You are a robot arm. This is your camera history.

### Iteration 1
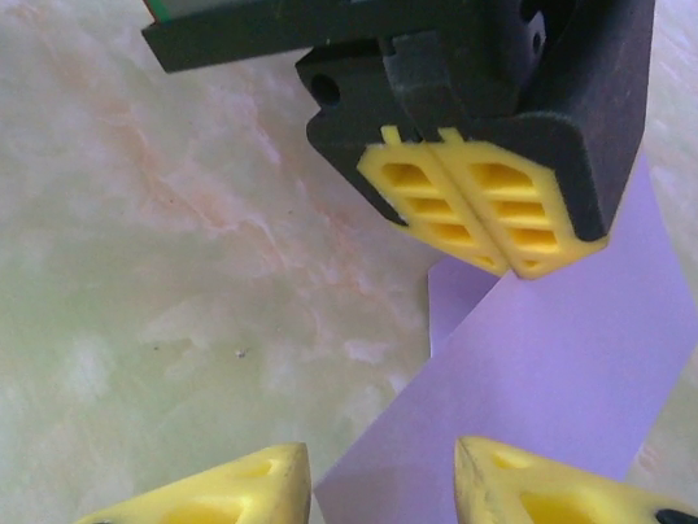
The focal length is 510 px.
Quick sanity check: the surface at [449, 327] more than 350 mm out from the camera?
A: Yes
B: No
B: No
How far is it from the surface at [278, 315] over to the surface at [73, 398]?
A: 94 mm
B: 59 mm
B: 59 mm

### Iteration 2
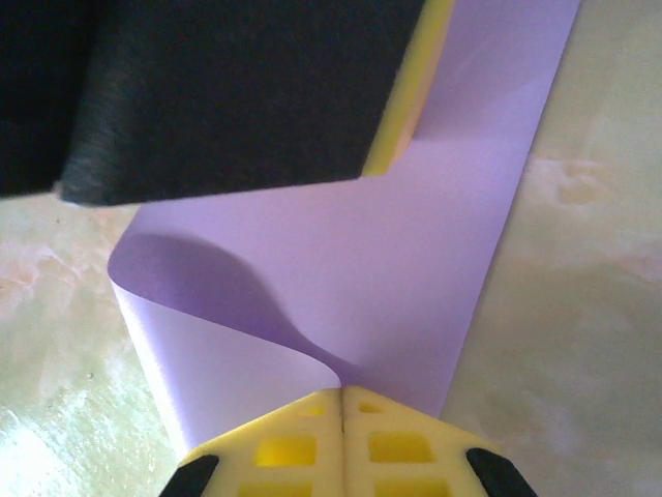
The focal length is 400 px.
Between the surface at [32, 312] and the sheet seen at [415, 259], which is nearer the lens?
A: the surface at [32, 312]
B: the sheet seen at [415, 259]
B: the sheet seen at [415, 259]
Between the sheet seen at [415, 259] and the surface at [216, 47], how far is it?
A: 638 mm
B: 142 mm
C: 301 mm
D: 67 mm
D: 67 mm
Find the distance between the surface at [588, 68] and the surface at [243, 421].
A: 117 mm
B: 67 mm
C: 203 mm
A: 117 mm
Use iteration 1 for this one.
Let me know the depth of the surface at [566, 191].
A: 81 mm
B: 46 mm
A: 81 mm
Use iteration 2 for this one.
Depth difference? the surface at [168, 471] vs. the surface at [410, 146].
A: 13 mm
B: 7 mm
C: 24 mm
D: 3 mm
C: 24 mm
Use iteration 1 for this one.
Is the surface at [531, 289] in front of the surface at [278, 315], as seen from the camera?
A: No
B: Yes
B: Yes
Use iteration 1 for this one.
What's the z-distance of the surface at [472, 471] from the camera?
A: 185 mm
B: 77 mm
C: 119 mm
B: 77 mm
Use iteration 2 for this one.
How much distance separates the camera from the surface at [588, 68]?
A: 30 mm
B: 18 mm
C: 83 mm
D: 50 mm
C: 83 mm
